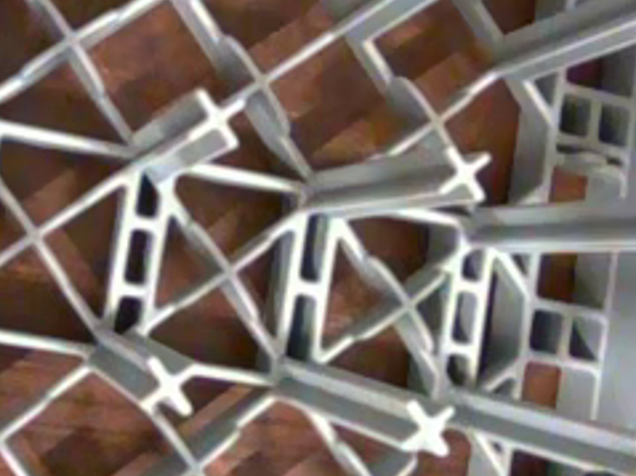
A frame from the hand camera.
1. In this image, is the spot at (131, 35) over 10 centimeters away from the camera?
Yes
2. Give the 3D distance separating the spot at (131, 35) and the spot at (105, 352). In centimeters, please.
Estimated: 9.9 centimeters.
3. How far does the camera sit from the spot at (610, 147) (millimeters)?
Looks like 288 millimeters.
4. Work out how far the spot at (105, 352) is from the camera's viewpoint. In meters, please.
0.206 meters or so.
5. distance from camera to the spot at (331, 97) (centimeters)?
Maybe 27.2 centimeters.
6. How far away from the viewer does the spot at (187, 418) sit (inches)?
9.9 inches.
